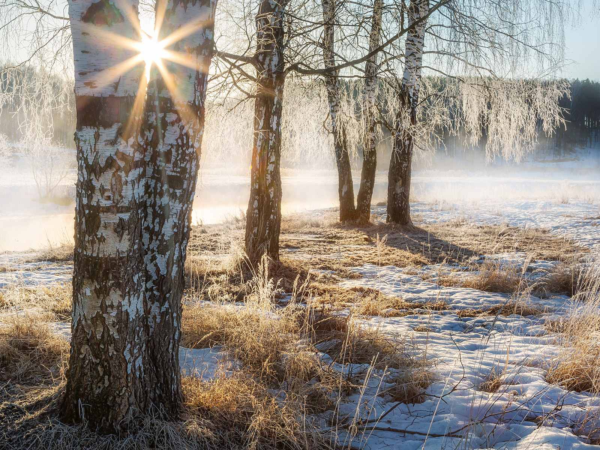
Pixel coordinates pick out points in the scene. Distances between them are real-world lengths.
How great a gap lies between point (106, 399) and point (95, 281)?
1.88ft

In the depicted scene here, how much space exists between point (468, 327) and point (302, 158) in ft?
27.5

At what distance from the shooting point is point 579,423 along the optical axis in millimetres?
2018

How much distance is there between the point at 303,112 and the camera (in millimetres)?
8899

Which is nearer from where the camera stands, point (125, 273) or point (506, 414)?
point (125, 273)

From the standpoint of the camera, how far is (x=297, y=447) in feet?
5.88

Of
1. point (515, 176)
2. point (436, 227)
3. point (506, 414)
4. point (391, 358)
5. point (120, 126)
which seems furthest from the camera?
point (515, 176)

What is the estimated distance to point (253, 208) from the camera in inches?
198

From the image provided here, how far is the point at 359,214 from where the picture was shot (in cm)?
906

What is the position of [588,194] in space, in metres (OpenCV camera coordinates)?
(12.64, -1.35, 16.15)

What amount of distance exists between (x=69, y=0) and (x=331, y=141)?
28.2 ft

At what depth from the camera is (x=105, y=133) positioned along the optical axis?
167cm

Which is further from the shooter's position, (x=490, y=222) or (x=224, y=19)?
(x=490, y=222)

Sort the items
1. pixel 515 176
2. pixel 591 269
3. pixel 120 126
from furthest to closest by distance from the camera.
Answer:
pixel 515 176
pixel 591 269
pixel 120 126

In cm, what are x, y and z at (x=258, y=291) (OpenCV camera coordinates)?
(-38, 61, 343)

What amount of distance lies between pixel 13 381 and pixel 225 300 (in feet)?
5.59

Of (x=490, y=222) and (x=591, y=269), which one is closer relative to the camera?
(x=591, y=269)

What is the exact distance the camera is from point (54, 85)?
4728mm

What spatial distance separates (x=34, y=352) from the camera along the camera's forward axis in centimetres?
266

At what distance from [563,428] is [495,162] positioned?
61110 mm

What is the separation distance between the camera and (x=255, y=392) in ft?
7.36

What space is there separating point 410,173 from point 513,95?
2.43 metres

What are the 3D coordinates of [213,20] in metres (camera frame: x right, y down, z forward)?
(-0.46, -1.10, 2.02)
